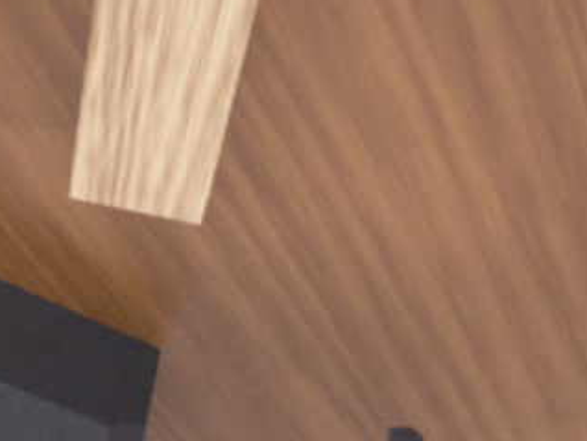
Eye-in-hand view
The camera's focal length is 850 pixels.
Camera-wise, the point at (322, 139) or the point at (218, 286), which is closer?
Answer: the point at (322, 139)
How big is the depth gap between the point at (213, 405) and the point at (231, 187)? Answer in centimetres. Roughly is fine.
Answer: 7 cm
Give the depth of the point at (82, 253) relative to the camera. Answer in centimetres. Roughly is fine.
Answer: 30 cm
